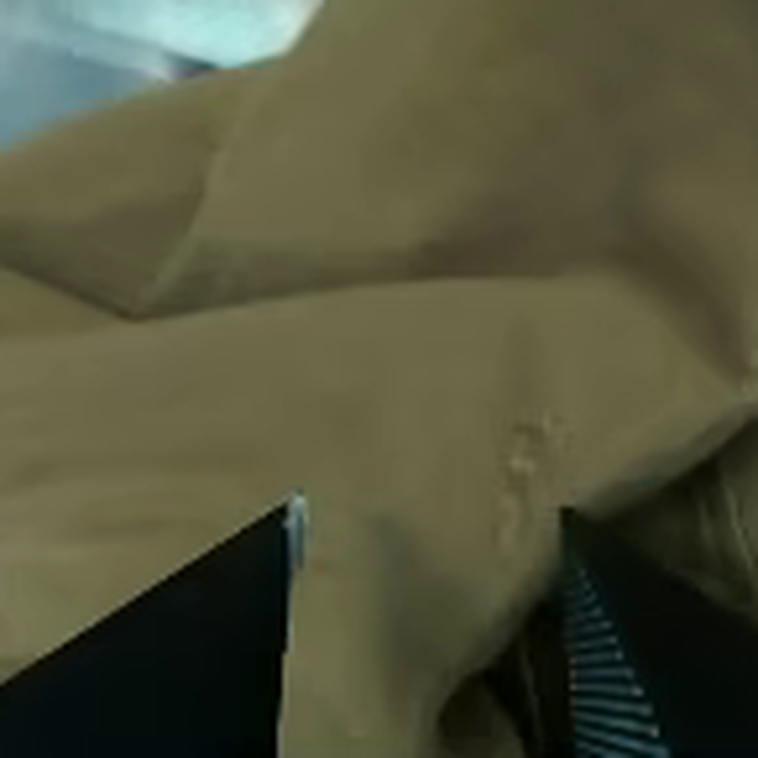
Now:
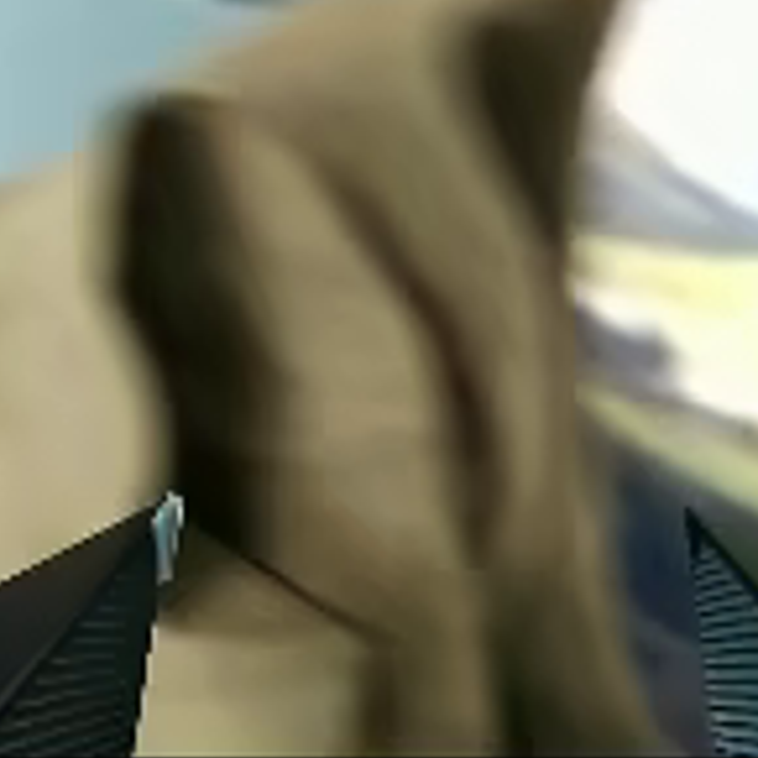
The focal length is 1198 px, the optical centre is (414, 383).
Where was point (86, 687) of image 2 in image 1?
on the gripper
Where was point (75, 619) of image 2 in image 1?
on the gripper
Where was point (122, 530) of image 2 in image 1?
on the gripper
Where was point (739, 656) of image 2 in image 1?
on the gripper
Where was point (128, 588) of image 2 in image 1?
on the gripper
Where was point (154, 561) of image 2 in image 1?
on the gripper
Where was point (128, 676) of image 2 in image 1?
on the gripper
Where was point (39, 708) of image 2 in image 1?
on the gripper
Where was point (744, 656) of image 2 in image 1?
on the gripper
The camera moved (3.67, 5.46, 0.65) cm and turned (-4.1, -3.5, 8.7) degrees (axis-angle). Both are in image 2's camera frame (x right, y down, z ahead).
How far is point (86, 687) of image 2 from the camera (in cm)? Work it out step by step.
Match in image 1: it moves with the camera, so can't triangulate
Depth ~ 16.0 cm
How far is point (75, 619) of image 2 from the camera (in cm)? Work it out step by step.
Match in image 1: it moves with the camera, so can't triangulate
Depth ~ 15.4 cm
